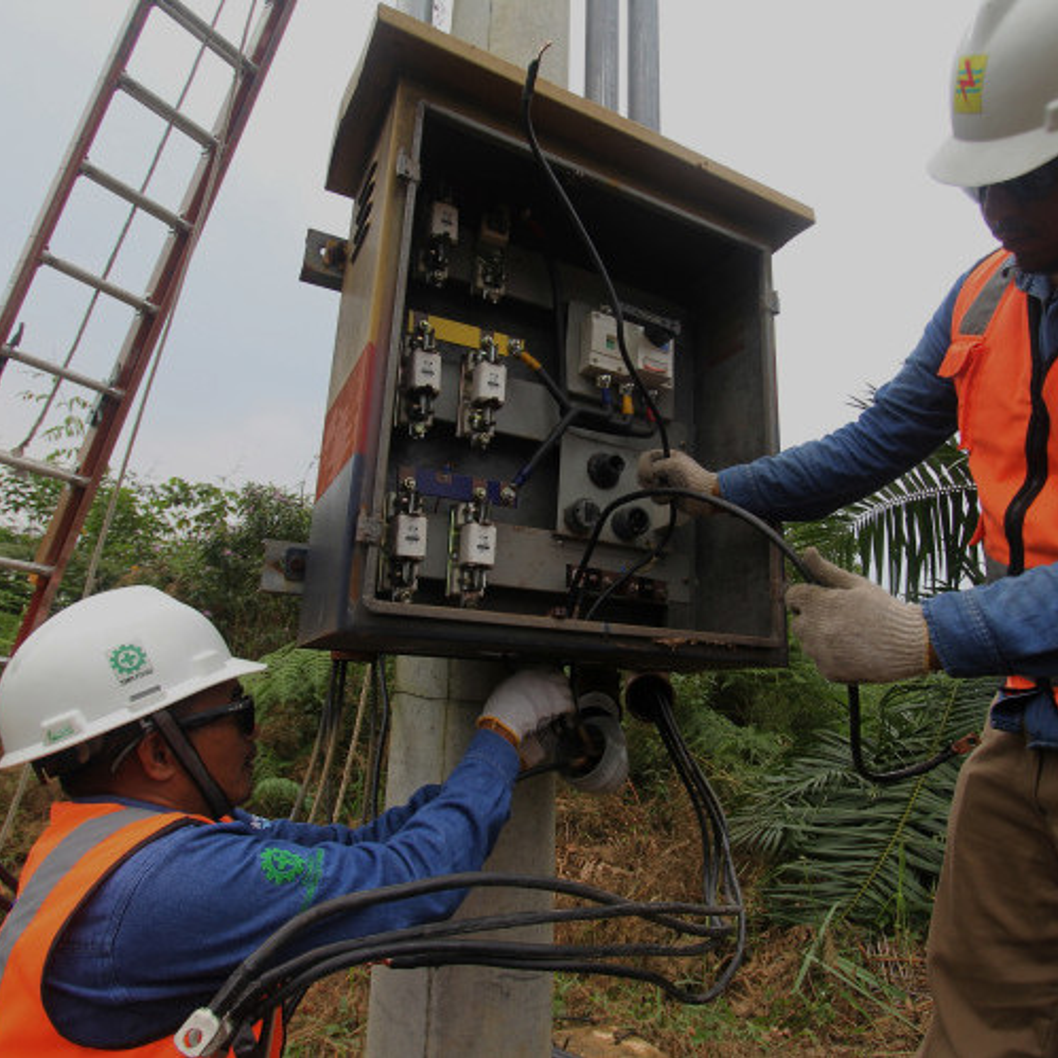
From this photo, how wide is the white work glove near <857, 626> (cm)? About 11.1 cm across.
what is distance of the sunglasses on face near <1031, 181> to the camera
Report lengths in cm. Roughly 107.5 cm.
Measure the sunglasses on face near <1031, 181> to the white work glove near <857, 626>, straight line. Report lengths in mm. The distance is about 493 mm.
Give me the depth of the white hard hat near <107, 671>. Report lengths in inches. Close to 46.2 in.
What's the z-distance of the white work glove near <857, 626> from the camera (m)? I'd estimate 1.127 m.
